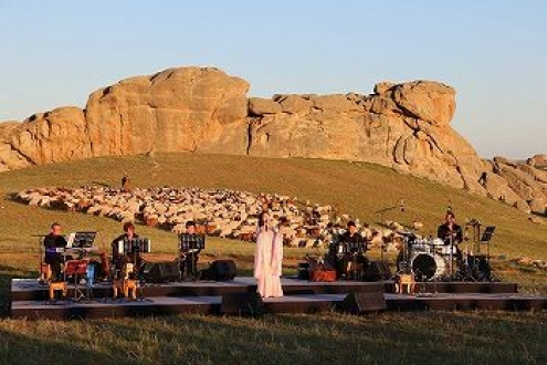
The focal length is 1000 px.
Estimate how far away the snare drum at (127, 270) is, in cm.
1926.6
